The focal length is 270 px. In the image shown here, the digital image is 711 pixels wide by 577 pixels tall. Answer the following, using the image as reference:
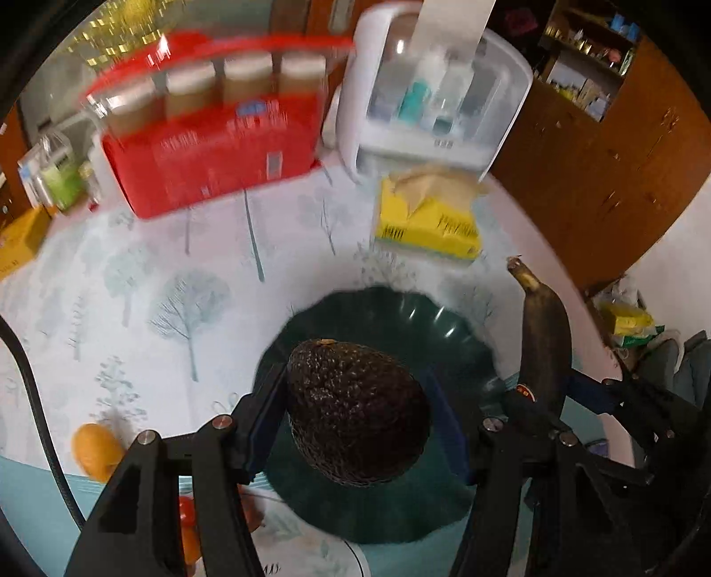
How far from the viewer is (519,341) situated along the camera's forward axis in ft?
0.980

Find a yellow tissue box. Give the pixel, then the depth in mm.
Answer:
[426,217], 289 mm

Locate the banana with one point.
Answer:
[544, 337]

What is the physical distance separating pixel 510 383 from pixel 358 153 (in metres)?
0.348

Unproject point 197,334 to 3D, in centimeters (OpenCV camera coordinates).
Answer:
(-14.9, 3.3, 23.0)

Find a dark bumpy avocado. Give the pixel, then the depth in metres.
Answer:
[355, 412], 0.090 metres

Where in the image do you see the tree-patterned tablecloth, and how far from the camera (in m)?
(156, 288), 0.242 m

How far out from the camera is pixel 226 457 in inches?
2.39

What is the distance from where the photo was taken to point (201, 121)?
0.207 meters

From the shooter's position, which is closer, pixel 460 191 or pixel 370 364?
pixel 370 364

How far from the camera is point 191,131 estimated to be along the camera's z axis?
0.689 ft

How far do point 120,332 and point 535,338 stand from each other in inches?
14.36

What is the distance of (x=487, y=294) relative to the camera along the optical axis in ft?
1.064

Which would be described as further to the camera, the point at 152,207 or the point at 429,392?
the point at 152,207

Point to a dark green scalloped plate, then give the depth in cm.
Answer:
(453, 329), 26.2 cm

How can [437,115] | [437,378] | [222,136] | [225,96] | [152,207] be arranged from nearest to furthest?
[437,378]
[225,96]
[222,136]
[152,207]
[437,115]

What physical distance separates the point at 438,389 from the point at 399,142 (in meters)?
0.321

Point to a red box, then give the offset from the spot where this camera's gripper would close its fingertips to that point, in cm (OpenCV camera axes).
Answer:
(213,151), offset (-16.1, -20.6, 11.9)

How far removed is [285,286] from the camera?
0.275 meters

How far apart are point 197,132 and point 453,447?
1.092ft

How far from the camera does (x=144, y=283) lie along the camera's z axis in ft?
0.789

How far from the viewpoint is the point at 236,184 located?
1.037 feet

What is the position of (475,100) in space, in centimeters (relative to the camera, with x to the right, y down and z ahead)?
(18.7, -30.7, 30.6)
